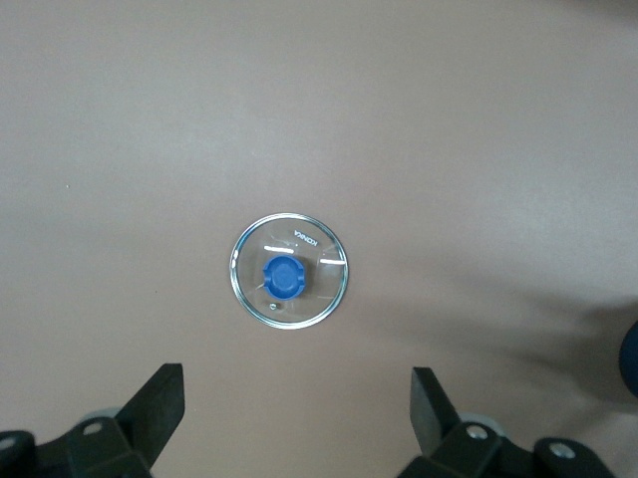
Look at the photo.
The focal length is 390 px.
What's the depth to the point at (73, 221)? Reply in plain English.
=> Measured from the camera, the point at (73, 221) is 58.4 cm away.
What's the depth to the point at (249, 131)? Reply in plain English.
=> Measured from the camera, the point at (249, 131) is 55.4 cm away.
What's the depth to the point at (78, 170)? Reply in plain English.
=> Measured from the camera, the point at (78, 170) is 57.4 cm away.
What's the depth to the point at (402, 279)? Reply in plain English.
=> Measured from the camera, the point at (402, 279) is 56.5 cm away.
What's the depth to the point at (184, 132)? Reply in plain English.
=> Measured from the camera, the point at (184, 132) is 55.9 cm away.
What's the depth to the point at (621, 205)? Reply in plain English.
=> Measured from the camera, the point at (621, 205) is 53.4 cm away.
